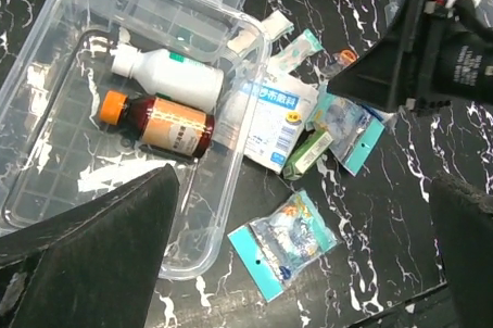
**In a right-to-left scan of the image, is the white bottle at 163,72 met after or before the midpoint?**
After

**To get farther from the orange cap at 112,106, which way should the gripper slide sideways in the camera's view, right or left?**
Right

